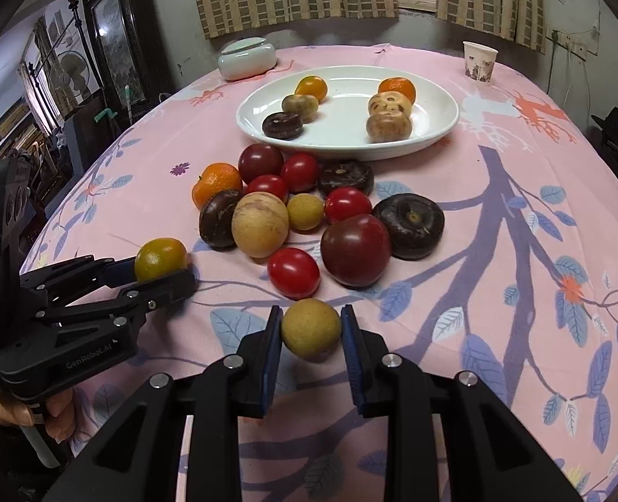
Query: Estimate the true distance between the small tan round fruit at <311, 327> and the white oval plate at <437, 119>.
[1] 0.128 metres
[2] 0.261 metres
Result: [2]
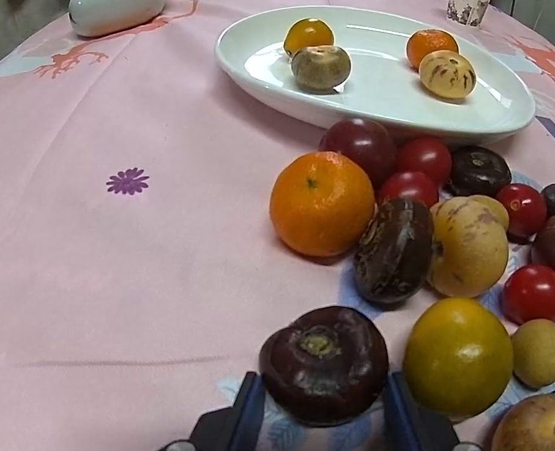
Query: Estimate the true distance between the pale striped melon-like fruit at <469, 251> and the yellow-green fruit at <458, 349>.
[1] 0.042 metres
[2] 0.023 metres
Result: [1]
